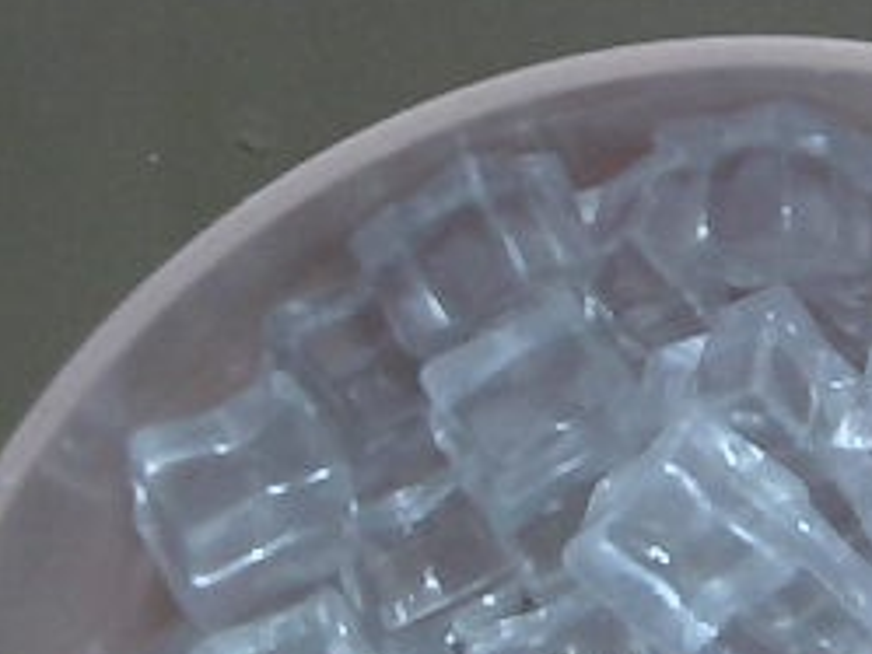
The distance between the camera and the ice at (239, 480) comes out to 218mm.
Edge to edge, the ice at (239, 480) spans 28mm.
